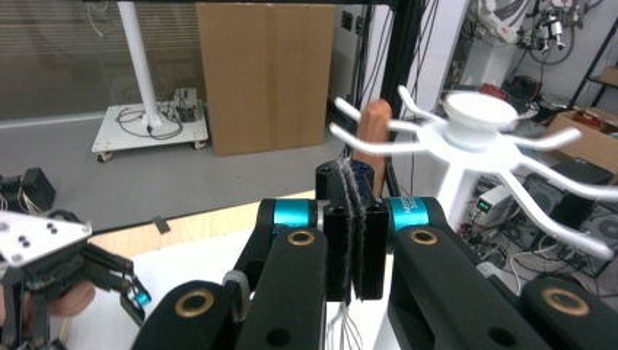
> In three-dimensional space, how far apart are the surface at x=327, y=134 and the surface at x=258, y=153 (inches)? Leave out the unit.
21.7
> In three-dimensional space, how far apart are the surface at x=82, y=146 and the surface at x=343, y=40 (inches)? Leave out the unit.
72.9
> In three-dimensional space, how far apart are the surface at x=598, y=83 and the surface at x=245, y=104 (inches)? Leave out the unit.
100.2
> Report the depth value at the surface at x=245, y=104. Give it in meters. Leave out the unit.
1.873
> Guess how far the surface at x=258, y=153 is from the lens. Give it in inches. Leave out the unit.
81.1
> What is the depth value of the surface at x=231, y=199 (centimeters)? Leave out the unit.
168.7
